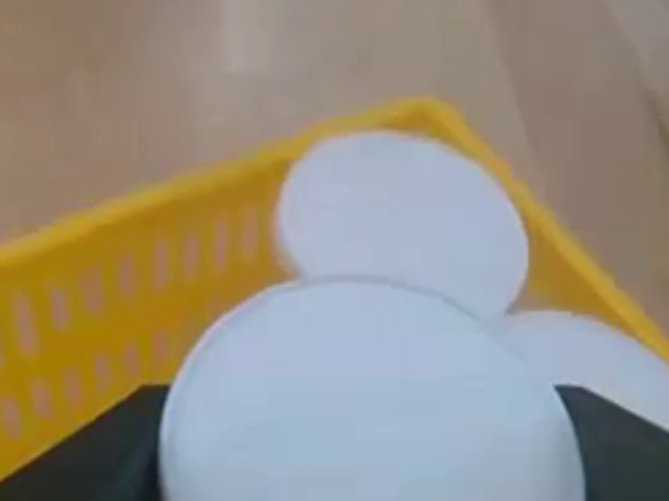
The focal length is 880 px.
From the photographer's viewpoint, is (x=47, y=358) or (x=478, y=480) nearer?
(x=478, y=480)

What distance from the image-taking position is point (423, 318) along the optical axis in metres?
0.108

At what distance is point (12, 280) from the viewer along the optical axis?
0.149m

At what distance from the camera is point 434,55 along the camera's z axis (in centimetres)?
29.9

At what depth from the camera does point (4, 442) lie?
0.545ft

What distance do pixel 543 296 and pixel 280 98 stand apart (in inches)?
4.77

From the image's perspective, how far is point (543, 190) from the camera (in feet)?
0.892

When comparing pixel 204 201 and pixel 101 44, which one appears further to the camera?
pixel 101 44

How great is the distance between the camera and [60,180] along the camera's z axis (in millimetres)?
232

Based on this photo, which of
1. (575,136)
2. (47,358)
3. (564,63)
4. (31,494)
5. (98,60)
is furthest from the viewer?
(564,63)

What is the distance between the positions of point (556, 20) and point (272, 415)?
265 mm

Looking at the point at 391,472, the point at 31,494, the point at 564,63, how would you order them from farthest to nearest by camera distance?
1. the point at 564,63
2. the point at 391,472
3. the point at 31,494

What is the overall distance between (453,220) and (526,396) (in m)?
0.061

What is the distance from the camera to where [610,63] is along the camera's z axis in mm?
319

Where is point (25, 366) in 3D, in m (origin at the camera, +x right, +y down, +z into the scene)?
(-0.058, 0.022, 0.160)

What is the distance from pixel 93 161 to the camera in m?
0.239

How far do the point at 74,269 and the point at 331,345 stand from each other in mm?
71

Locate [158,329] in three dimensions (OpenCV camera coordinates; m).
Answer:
(-0.036, 0.016, 0.177)

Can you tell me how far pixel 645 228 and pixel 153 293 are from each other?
0.539 ft

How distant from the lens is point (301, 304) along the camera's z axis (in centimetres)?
10.6

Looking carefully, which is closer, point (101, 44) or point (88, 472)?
point (88, 472)

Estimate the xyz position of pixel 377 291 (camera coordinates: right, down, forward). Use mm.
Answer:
(5, 5, 109)

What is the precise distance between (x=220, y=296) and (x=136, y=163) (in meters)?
0.075
